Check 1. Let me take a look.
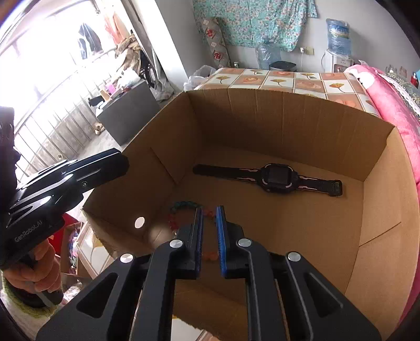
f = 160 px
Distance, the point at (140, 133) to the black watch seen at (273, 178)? Looks like 0.184m.
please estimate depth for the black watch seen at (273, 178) About 0.209m from the camera.
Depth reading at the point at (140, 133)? That's 0.183m.
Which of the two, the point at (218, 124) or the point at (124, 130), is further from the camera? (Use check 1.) The point at (124, 130) sits farther back.
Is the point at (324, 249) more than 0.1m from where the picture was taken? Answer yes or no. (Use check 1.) Yes.
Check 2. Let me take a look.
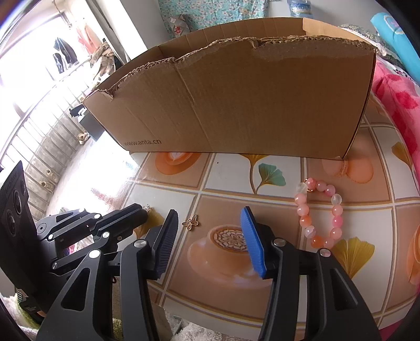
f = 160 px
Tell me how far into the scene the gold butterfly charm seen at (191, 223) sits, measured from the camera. Approximately 0.140m.
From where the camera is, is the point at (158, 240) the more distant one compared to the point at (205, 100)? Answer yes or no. No.
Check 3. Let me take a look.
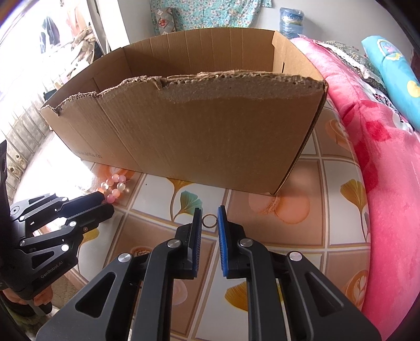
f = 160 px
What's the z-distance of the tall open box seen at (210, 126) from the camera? That's 0.092m.
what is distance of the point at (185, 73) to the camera The camera is 0.271m from the point at (185, 73).
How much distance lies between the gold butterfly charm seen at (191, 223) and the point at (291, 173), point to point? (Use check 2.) I'd say 0.101m.
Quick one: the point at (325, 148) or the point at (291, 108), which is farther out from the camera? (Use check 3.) My answer is the point at (325, 148).
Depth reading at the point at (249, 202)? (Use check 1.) About 0.216m.
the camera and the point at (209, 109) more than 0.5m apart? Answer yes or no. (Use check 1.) No.
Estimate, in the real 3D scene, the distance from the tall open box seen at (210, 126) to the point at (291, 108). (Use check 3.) Just about 0.047m.
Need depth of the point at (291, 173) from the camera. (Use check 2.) About 0.134m.
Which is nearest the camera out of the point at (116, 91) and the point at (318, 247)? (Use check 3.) It's the point at (116, 91).
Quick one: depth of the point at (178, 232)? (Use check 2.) The depth is 0.139m.
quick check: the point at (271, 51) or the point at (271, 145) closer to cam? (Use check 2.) The nearer one is the point at (271, 51).
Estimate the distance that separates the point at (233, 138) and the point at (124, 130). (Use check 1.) Straight line: 1.421m.
